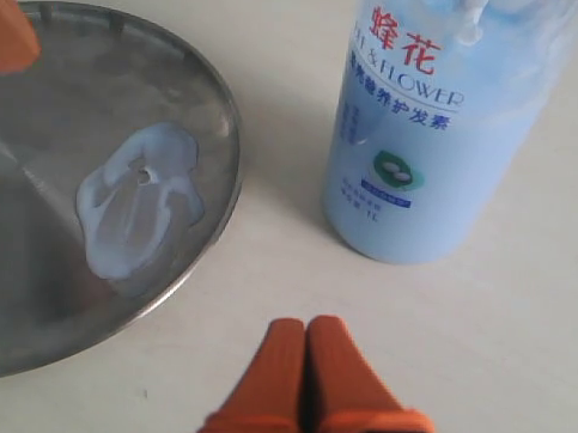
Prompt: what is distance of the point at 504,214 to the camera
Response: 35.4 cm.

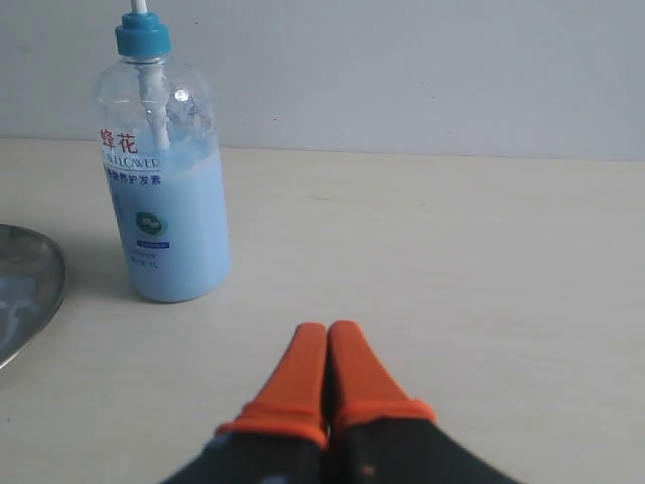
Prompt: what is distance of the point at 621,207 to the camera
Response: 56.9 cm.

